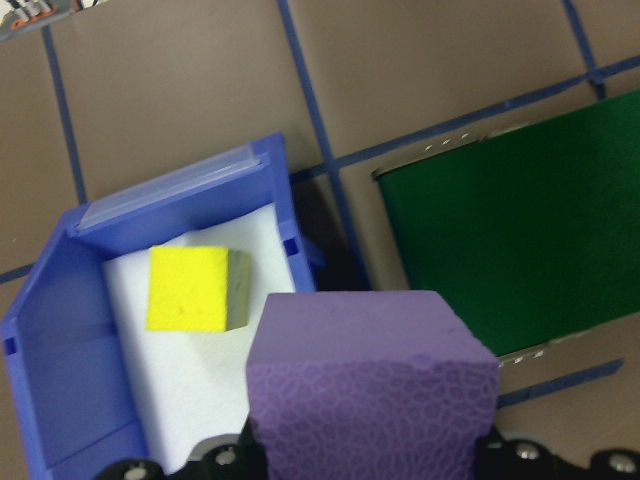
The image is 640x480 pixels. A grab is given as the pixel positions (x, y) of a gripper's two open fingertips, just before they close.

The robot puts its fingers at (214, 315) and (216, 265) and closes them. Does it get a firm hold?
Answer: No

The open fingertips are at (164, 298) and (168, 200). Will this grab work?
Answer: No

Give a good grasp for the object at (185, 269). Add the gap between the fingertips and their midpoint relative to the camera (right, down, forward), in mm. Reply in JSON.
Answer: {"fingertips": [[185, 340], [218, 240]], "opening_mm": 81, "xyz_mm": [-95, 39, 361]}

